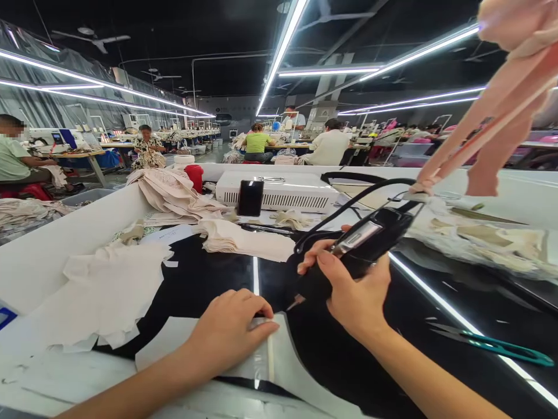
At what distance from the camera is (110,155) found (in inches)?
72.62

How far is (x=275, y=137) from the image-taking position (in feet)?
10.316

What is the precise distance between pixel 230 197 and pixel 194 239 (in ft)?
0.835

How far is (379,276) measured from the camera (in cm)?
23.8

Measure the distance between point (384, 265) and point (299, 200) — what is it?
0.457 m

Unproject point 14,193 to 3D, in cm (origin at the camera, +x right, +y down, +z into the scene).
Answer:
(-292.9, -24.4, 114.9)

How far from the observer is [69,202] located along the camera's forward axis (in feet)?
3.427

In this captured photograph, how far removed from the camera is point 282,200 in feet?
2.197

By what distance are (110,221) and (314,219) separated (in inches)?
22.43

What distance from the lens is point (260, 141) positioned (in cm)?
284.7

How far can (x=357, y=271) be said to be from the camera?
237 millimetres

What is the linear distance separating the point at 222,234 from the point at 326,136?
2.821 metres

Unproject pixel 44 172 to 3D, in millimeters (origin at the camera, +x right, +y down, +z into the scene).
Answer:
(-2394, -537, 1176)

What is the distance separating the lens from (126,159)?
2.909 meters

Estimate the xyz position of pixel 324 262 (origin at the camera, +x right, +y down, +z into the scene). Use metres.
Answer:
(0.042, 0.073, 0.214)

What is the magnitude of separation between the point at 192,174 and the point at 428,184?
0.626 meters

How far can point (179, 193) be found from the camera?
514 millimetres
